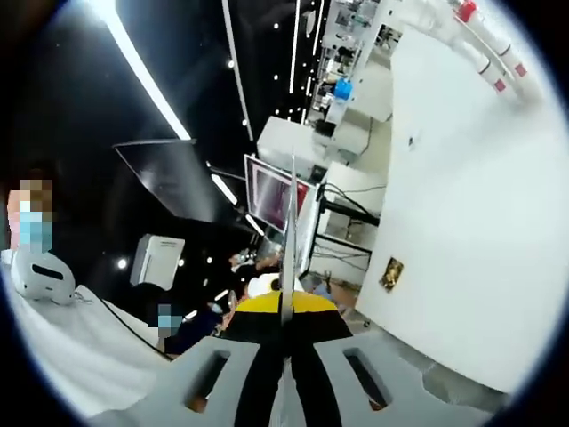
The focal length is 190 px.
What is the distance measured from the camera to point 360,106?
237.1cm

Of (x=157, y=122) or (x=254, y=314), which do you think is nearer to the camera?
(x=254, y=314)

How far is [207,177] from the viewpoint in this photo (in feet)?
1.812

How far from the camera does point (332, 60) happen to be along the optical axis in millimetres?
3983

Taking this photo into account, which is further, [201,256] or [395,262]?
[201,256]

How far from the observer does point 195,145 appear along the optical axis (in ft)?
1.352

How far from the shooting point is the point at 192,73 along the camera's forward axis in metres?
1.821

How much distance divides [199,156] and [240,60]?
132.03 inches

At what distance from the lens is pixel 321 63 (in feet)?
13.860

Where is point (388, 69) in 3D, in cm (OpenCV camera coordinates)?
(144.4, -197.2, 179.1)

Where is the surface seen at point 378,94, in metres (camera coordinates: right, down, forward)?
(1.290, -1.616, 2.043)

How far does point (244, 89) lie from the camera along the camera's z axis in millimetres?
3152

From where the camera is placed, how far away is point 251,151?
4.576 m

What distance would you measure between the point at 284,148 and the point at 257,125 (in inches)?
35.43

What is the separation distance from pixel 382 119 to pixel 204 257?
177.27 inches

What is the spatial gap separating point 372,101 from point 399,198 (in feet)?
8.482

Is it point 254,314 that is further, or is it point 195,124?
point 195,124
